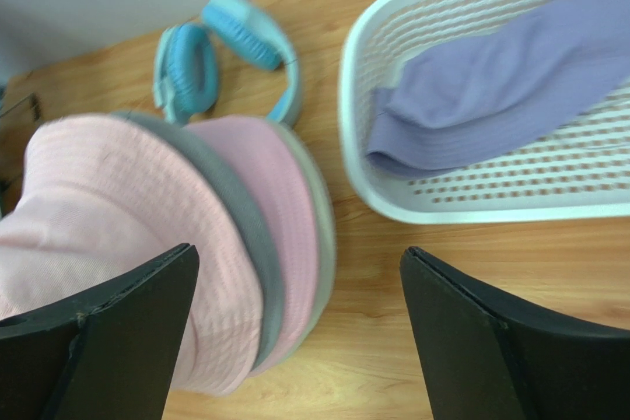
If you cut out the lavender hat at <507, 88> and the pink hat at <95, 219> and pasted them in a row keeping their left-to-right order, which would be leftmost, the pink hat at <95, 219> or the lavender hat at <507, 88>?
the pink hat
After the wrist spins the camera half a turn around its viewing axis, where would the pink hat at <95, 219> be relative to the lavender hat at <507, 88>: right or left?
right
